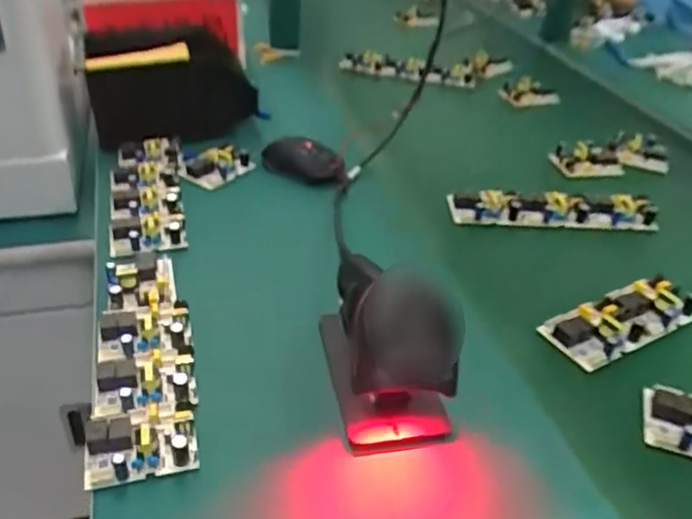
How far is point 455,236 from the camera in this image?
800mm

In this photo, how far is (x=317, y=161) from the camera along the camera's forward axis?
2.713ft

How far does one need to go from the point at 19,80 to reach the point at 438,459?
598 mm

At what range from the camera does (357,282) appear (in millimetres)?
508

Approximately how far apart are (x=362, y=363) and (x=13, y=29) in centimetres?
52.4

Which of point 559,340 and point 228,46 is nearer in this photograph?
point 559,340

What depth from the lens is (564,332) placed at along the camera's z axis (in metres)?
0.612

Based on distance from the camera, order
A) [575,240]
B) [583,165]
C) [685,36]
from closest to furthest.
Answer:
[575,240]
[583,165]
[685,36]

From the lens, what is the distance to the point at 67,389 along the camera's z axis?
96.5cm

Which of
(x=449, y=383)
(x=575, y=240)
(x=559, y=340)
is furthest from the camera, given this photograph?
(x=575, y=240)

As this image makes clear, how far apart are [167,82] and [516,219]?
0.451 meters

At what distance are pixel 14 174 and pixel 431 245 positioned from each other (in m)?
0.505

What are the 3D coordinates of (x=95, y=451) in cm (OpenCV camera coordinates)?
(-18.3, 14.0, 48.0)

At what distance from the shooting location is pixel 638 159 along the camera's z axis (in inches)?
37.84

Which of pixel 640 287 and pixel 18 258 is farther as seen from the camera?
pixel 18 258

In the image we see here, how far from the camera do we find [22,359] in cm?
92.6

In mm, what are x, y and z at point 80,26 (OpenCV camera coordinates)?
(-358, -314, 885)

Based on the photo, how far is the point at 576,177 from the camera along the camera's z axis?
90.3 cm

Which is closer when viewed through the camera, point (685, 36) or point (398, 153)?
point (398, 153)

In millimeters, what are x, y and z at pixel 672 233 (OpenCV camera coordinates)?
(391, -31, 816)

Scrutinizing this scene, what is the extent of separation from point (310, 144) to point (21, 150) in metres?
0.343

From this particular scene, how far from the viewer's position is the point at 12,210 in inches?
31.79

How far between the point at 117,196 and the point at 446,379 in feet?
1.548
